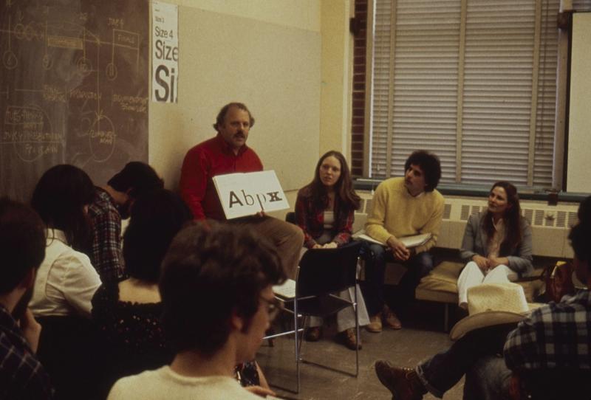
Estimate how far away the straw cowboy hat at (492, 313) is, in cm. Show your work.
Opposite edges: (450, 331), (536, 306)
Physical size: about 39.8 cm
Apparent size = sqrt((536 - 450)^2 + (331 - 306)^2) = 90 px
Focal length: about 760 px
Depth = focal length * physical size / apparent size = 760 * 39.8 / 90 = 336.1 cm
